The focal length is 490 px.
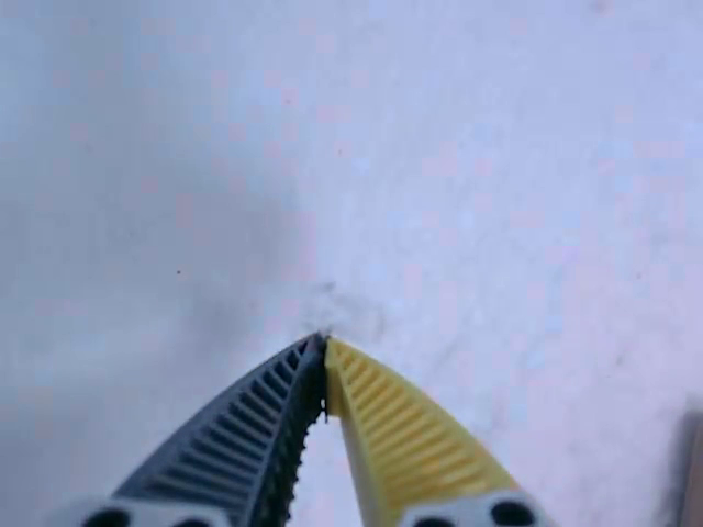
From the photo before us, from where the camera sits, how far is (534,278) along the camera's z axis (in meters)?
0.160

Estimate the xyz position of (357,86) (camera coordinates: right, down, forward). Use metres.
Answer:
(0.002, -0.057, 0.159)

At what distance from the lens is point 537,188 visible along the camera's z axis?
0.527 feet

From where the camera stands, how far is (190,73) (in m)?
0.157

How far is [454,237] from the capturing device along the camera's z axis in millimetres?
159

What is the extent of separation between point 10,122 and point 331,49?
0.336ft

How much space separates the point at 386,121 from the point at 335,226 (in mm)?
38

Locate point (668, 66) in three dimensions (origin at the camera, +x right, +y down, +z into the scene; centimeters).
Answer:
(10.5, -6.5, 16.4)

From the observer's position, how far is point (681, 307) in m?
0.162

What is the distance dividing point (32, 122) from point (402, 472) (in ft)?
0.493

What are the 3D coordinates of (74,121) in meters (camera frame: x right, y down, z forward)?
(-0.086, -0.044, 0.155)

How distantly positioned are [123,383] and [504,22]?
16.6cm

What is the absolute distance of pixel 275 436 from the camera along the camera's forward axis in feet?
0.302

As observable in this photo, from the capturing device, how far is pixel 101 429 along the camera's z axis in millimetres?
153

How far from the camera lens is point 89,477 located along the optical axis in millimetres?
153

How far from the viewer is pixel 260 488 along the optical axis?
0.081 meters

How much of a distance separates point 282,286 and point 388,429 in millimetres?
70

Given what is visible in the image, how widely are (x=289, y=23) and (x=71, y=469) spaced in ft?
0.506
